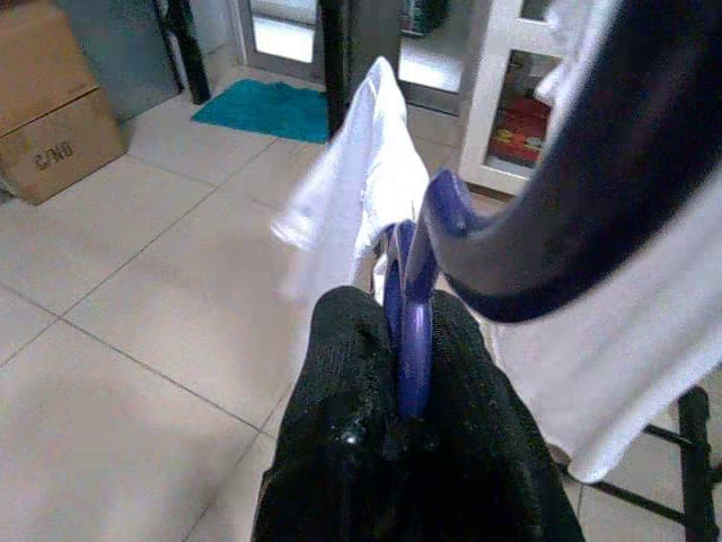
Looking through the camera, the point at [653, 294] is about 19.8 in away.
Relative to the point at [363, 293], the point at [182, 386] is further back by 32.2 in.
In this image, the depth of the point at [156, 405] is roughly 34.5 in.
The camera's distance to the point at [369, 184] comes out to 5.2 in.
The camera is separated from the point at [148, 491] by 30.7 in.
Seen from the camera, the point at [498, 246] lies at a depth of 2.4 in.
